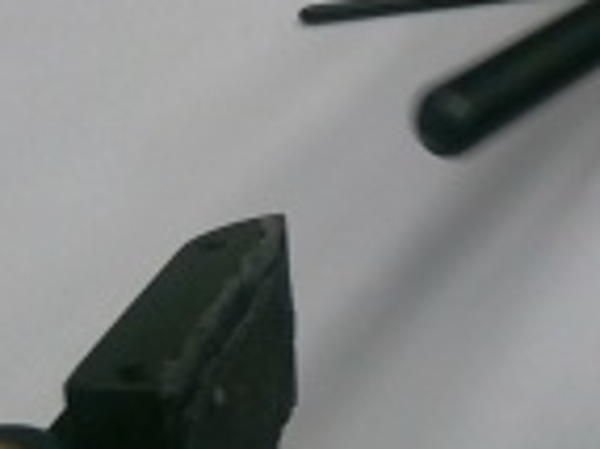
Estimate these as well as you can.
Tell me whether the surface at x=270, y=300 is closer to the camera than the surface at x=312, y=308.

yes

Please tell me the depth of the surface at x=266, y=132 as seen from the camera. Answer in centimeters. Roughly is fine.

roughly 29 centimetres

What's the distance to the surface at x=446, y=14 from the camera position in centimeters? Roughly is fine.

roughly 30 centimetres

Tell me the distance from the viewpoint to the surface at x=513, y=270. Answer in centimeters. Roughly is fine.

roughly 24 centimetres

